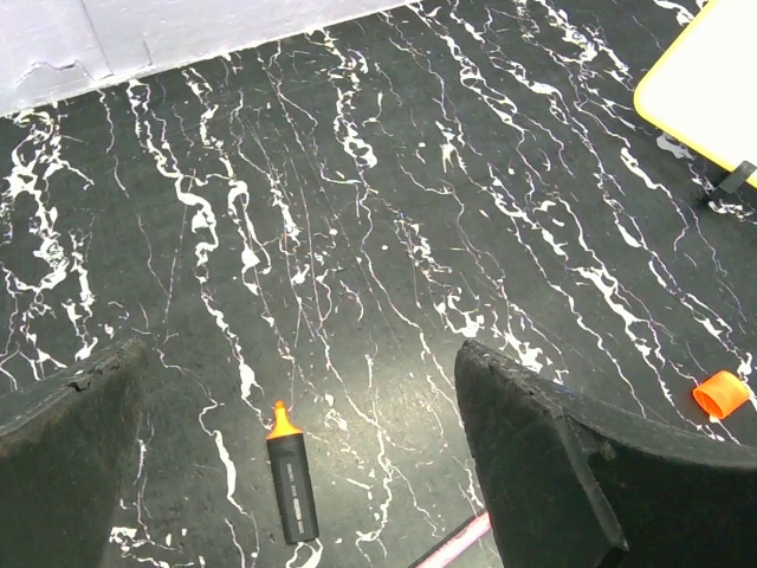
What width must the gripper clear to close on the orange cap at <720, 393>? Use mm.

35 mm

